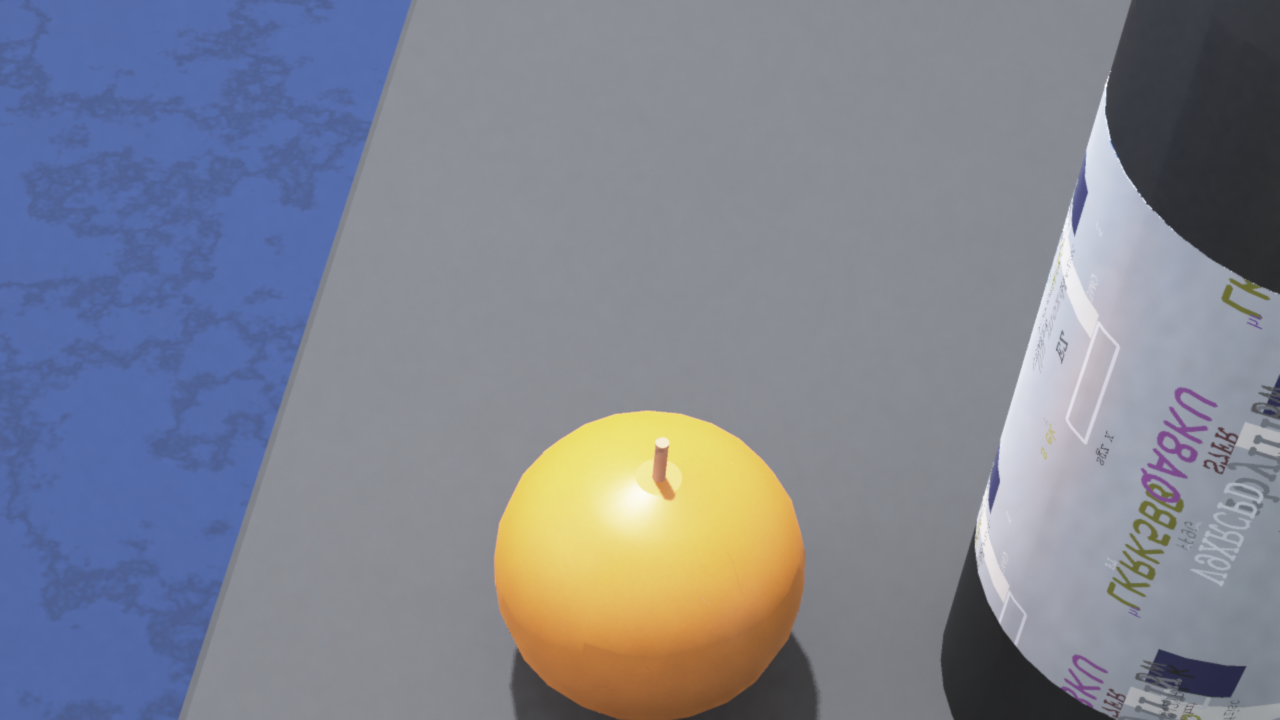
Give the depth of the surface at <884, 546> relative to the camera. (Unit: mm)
445 millimetres
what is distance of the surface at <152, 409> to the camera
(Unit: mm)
1251 millimetres
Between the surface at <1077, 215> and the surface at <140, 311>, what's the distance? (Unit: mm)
1047 millimetres
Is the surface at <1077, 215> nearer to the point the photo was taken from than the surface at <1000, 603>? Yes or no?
yes
